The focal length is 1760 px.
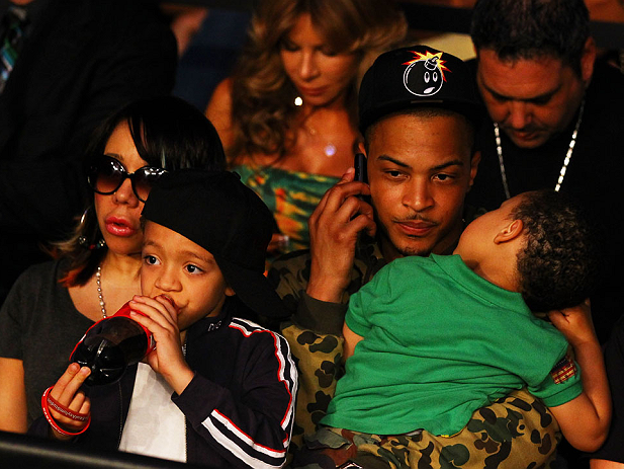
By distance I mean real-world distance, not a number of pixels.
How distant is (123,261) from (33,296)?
0.28 meters

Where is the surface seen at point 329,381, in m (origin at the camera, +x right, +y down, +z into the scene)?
(0.04, 0.37, 4.47)

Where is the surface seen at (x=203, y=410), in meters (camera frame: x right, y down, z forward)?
(-0.23, 0.38, 3.80)

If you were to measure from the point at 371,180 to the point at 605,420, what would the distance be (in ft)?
3.07

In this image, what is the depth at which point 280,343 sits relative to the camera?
430cm

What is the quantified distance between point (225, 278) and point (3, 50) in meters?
2.79

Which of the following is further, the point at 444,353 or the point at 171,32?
the point at 171,32

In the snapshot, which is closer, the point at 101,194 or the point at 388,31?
the point at 101,194

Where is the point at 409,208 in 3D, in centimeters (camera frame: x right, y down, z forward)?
(25, -7, 461)

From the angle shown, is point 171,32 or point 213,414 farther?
point 171,32

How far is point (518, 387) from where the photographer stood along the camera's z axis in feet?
14.2

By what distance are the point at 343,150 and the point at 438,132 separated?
8.07ft

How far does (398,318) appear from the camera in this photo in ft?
14.0

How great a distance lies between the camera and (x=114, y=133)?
501cm

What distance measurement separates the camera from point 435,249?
487cm

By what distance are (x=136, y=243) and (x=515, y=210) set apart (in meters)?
1.09

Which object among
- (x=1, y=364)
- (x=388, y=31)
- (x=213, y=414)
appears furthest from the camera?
(x=388, y=31)

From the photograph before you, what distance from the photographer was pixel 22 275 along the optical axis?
5086 mm

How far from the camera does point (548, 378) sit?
4.27 meters

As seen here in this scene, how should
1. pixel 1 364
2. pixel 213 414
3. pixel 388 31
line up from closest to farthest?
pixel 213 414 → pixel 1 364 → pixel 388 31

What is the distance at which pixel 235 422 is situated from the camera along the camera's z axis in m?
3.82

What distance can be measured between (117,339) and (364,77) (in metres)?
1.53

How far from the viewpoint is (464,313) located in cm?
423
